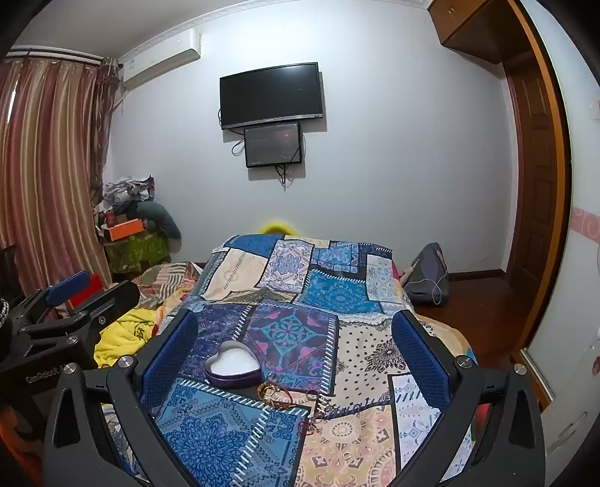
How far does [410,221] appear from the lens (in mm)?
1575

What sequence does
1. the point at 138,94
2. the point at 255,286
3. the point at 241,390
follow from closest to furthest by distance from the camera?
the point at 241,390 → the point at 255,286 → the point at 138,94

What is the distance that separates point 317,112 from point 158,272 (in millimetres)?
1438

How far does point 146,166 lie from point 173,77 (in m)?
0.865

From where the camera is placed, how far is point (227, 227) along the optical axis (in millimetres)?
1793

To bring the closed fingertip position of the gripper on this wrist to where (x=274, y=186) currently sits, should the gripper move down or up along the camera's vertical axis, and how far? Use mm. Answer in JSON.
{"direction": "up", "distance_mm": 483}

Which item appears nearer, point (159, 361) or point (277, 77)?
point (159, 361)

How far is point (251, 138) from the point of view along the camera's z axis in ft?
4.829

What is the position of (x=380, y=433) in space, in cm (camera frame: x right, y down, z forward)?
(11.9, 25.0, 22.0)

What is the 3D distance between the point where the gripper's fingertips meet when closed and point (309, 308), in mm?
474

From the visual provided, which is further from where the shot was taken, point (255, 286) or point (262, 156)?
point (262, 156)

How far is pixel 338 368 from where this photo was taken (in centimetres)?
39.2

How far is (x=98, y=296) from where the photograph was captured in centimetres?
10.0

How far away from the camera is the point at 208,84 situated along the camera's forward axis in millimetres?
1428

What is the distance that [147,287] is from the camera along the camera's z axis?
1.103 m

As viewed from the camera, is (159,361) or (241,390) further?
(241,390)

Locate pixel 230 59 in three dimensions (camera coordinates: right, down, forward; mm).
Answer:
(-493, -1502, 1336)

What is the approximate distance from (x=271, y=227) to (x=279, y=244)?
0.741m

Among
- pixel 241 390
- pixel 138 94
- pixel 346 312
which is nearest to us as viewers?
pixel 241 390

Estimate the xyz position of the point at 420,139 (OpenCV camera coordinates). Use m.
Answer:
(0.932, -0.788, 1.364)

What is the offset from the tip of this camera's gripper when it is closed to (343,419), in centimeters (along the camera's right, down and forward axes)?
(7.6, 22.2, 14.3)

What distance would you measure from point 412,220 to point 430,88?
107.0cm

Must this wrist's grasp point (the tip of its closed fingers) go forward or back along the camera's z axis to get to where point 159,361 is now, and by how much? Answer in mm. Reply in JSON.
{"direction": "back", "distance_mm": 55}

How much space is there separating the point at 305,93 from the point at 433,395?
1678 mm

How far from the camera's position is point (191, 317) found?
108 mm

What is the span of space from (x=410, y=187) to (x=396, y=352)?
145.9 centimetres

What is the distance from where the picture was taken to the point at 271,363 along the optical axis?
0.409 meters
